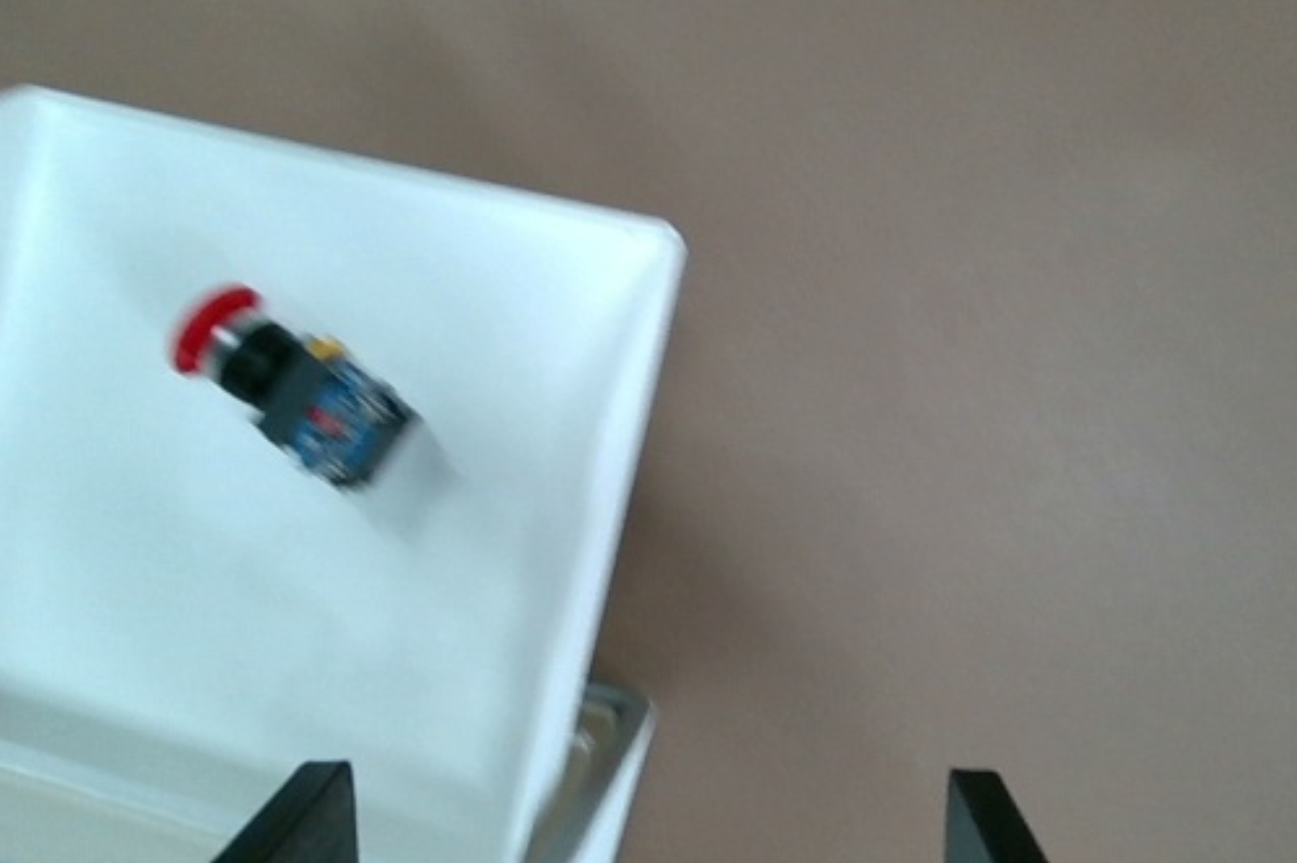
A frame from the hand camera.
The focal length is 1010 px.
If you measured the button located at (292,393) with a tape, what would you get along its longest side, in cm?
8.2 centimetres

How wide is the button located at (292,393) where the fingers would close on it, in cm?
3.8 centimetres

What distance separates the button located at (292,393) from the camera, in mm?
343 millimetres

